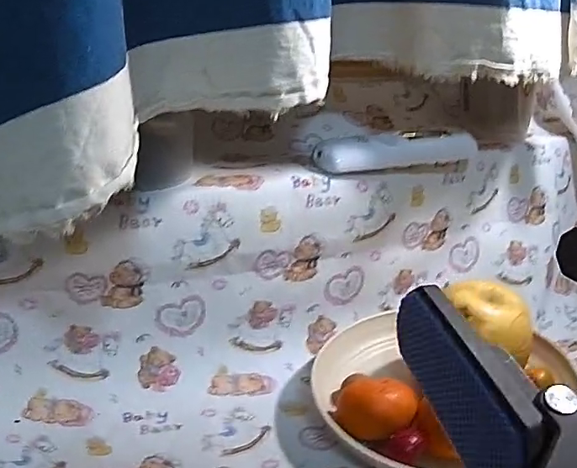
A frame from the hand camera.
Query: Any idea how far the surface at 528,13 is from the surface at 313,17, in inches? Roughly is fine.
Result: 7 in
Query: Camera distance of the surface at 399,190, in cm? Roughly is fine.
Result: 40 cm
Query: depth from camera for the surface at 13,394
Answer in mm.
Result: 313 mm
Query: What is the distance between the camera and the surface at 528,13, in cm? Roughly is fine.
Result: 34 cm
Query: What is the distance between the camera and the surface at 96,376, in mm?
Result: 340 mm
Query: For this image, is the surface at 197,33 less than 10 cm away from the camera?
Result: no
